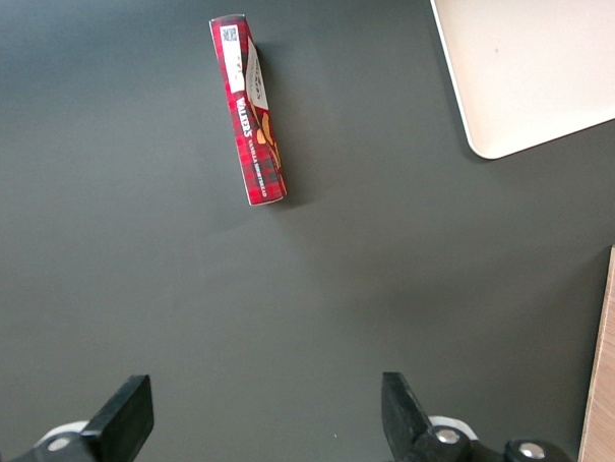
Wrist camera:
the red cookie box near x=249, y=113 L/R of the jaws:
left
the red cookie box near x=249, y=113 forward separation from fingertips along the tool axis:
0.32 meters
Up or down in image to aim the jaws at the red cookie box near x=249, y=113:
up
